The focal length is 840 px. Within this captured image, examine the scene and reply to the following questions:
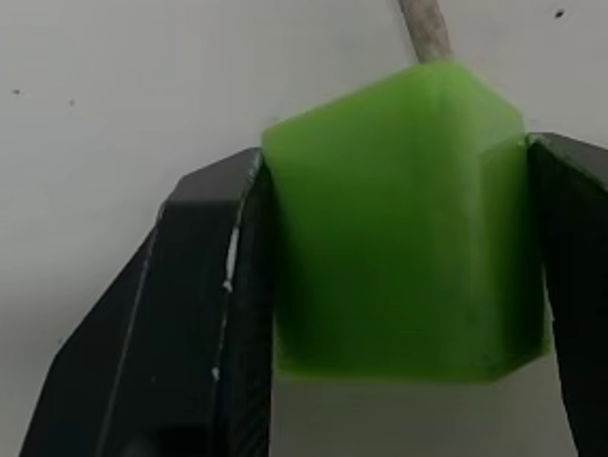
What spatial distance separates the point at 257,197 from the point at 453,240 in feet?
0.065

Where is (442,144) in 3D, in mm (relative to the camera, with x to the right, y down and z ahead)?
(13, -8, 81)

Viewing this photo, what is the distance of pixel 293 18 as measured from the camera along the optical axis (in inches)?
4.09

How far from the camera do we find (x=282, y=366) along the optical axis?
9.4 centimetres

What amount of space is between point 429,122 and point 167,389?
0.036 meters

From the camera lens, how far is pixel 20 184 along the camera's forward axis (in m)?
0.102

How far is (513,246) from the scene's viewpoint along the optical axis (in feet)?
0.285

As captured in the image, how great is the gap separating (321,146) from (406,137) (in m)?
0.010

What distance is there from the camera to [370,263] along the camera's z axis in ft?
0.281

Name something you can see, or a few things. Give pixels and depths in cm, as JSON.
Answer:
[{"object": "green block", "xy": [400, 225], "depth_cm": 8.3}]

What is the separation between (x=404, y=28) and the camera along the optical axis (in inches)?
4.10

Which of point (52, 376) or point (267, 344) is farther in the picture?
point (267, 344)

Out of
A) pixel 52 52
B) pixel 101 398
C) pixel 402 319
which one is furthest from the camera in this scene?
pixel 52 52

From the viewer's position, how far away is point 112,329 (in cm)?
6.8

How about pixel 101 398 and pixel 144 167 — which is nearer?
pixel 101 398

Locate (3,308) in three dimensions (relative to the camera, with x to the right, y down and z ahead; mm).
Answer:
(-35, 9, 100)

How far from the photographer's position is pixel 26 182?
0.336 feet
